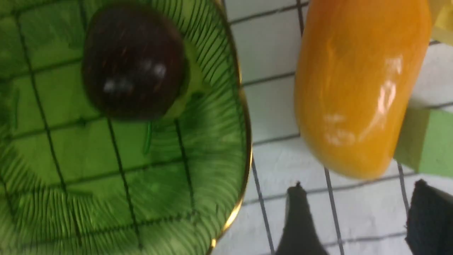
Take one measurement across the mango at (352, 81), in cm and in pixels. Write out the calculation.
Real size ≈ 6.3 cm
Opposite edges: (296, 71), (411, 93)
Apparent size = sqrt((411 - 296)^2 + (93 - 71)^2) = 117 px
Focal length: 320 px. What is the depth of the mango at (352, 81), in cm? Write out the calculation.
Distance = focal length * real size / apparent size = 320 * 6.3 / 117 = 17.2 cm
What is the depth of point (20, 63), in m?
0.241
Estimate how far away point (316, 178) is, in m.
0.232
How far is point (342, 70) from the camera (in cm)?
16.9
